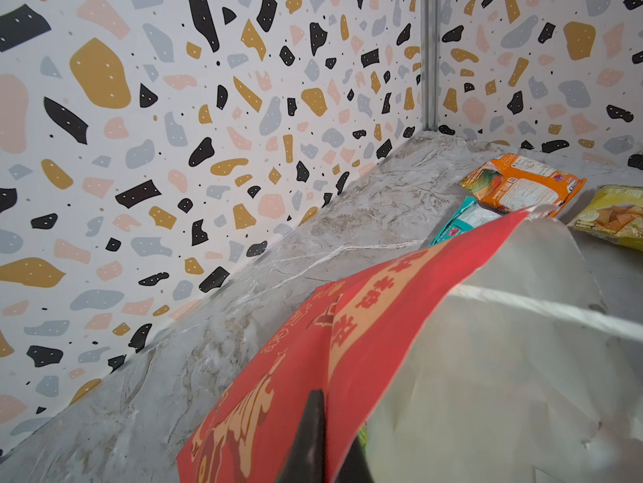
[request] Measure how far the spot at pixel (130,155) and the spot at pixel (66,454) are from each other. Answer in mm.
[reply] 386 mm.
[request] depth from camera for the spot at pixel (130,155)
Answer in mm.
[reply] 376 mm.
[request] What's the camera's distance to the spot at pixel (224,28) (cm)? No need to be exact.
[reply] 39 cm.
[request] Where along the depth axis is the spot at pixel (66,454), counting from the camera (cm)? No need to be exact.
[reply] 36 cm.
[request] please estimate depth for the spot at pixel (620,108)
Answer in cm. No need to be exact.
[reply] 45 cm.
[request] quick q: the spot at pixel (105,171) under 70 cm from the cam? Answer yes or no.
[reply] Yes.
